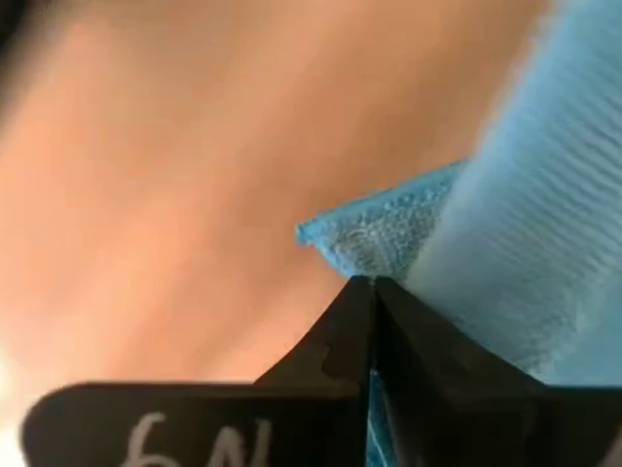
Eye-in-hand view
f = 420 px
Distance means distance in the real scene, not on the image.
Length of the straight line joining pixel (266, 33) and pixel (441, 112)? Answer in a sentence.
It comes to 2 inches.
How far does pixel (66, 324) sit from pixel (328, 287)? Answer in a sentence.
The distance is about 4 inches.
Depth of pixel (213, 203) from the viewer? Tell me briefly.
Somewhere near 5 inches.
Estimate the true distance between pixel (167, 213) and pixel (515, 38). Tell me briefly.
About 4 inches apart.
At what distance from the camera does pixel (167, 213) appear? Tell me briefly.
About 5 inches.
Tell which is farther away: pixel (66, 324) or pixel (441, 112). Tell me briefly.
Probably pixel (66, 324).
